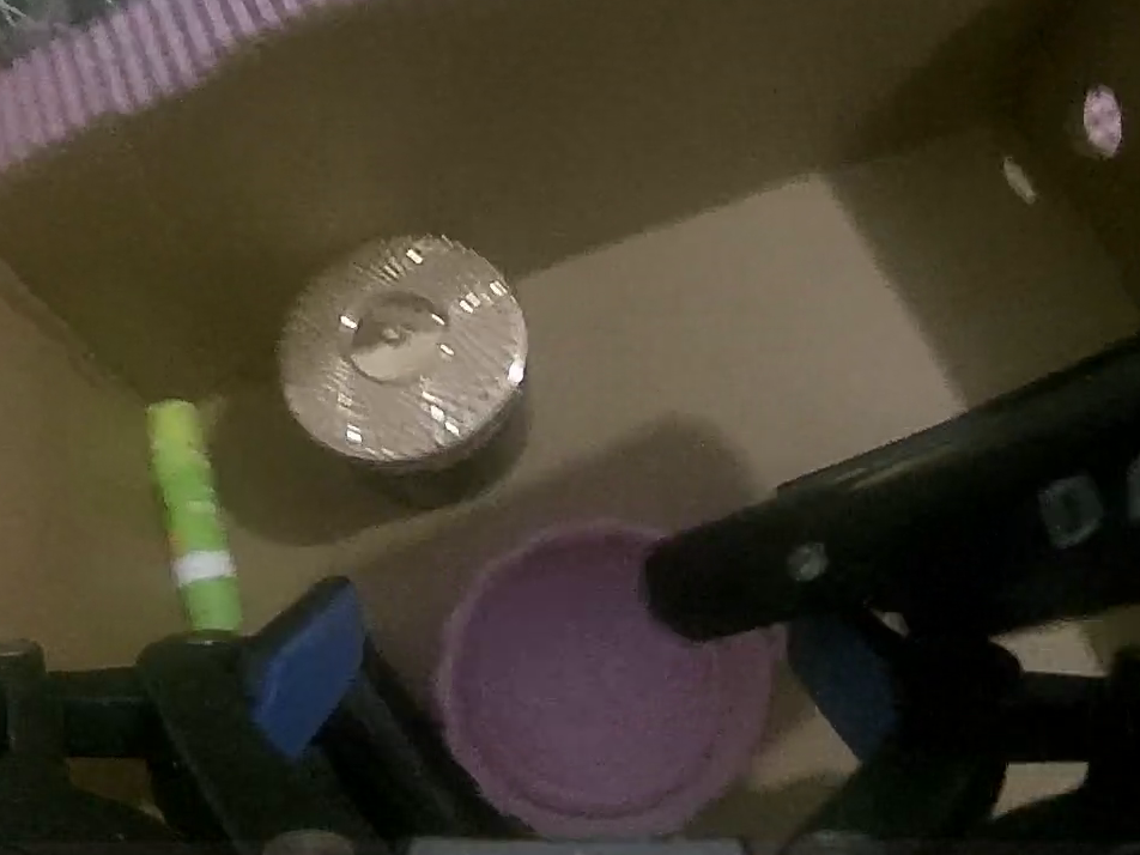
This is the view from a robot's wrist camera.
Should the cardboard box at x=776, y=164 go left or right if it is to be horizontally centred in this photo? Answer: left
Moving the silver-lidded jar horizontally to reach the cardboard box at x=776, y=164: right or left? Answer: right
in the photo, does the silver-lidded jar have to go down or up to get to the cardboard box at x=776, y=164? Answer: up
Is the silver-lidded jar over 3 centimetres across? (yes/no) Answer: yes
